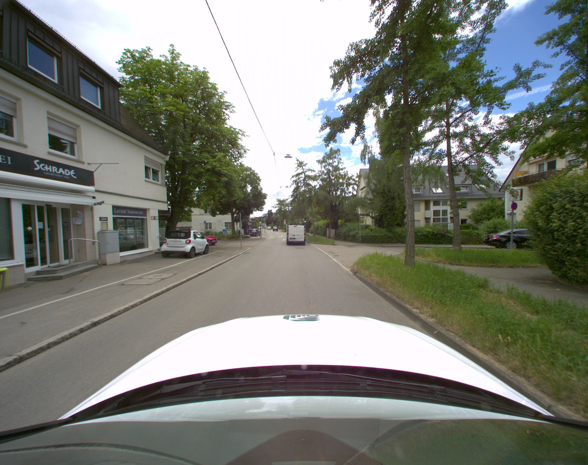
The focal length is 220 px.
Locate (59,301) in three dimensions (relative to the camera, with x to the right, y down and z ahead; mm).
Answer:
(-5412, 1564, 4984)

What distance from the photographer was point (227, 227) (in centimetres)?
4373

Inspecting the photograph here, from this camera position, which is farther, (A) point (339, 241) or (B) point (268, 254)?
(A) point (339, 241)

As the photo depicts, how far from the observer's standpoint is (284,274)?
7568 mm

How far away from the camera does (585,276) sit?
485cm

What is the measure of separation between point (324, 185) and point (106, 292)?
31.8m

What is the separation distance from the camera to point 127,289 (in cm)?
585

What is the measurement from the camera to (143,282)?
6.63m

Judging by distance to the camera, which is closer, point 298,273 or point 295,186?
point 298,273

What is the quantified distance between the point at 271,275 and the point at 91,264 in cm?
781

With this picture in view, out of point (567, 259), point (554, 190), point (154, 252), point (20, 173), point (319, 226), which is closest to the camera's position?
point (567, 259)

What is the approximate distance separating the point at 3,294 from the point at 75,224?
14.2 ft

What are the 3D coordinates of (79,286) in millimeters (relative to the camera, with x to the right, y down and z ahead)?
(-6171, 1547, 6195)

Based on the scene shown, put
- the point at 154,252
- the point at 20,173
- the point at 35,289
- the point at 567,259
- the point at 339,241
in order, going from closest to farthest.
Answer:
the point at 567,259, the point at 35,289, the point at 20,173, the point at 154,252, the point at 339,241

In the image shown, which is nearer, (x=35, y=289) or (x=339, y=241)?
(x=35, y=289)

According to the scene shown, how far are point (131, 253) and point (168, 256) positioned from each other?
1663 millimetres

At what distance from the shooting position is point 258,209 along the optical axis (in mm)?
32517

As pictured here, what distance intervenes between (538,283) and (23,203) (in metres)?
15.0

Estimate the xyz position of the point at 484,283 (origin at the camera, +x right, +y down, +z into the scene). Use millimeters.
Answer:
(4291, 1186, 5052)

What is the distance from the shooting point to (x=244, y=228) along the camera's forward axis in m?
36.7

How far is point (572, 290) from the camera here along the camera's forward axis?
4.93 m

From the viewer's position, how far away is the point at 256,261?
35.0 feet

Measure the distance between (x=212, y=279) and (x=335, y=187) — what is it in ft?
80.0
